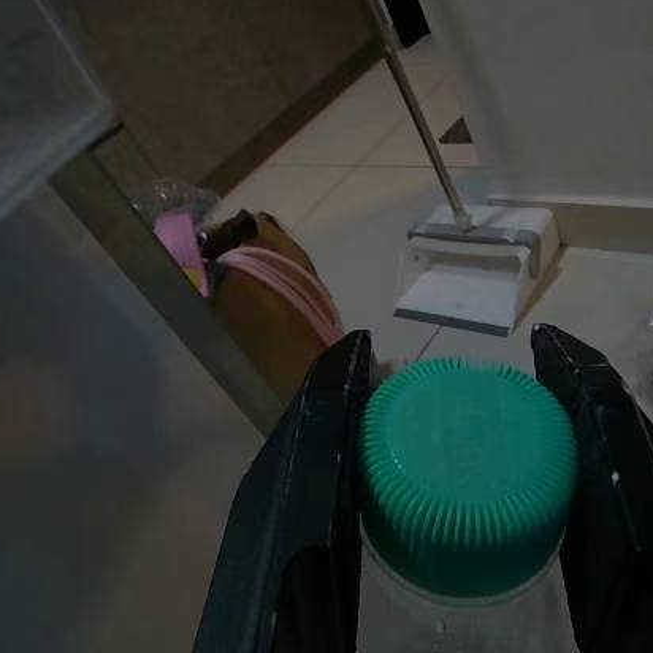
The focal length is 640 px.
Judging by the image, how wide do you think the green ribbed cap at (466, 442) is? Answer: Looks like 2.5 centimeters.
